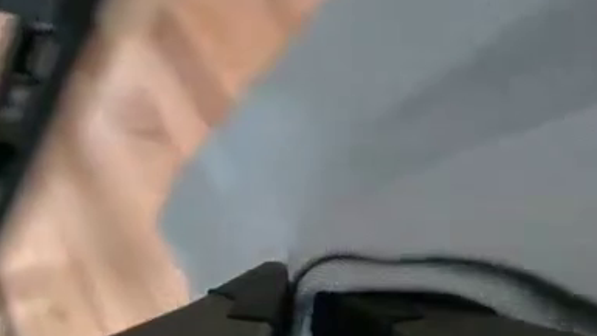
Q1. Which is the more distant of the surface at <414, 312> and the surface at <362, 5>?
A1. the surface at <362, 5>

Q2. i need the depth for the surface at <408, 168>
In inches, please. A rough figure will do.
A2. 7 inches

Q3. Check: the surface at <391, 313> nearer than 5 inches to camera? (yes/no)
A3. yes

Q4. Identify the one closer to the camera: the surface at <329, 92> or the surface at <109, 42>.
A4. the surface at <329, 92>

Q5. Not the pixel distance, the real one: how far is the surface at <414, 312> from the surface at <362, 5>? In inches, please. A rough figure will do.
A5. 6 inches

Q6. What is the depth value of the surface at <296, 209>? In inches, please. A rough figure will do.
A6. 8 inches

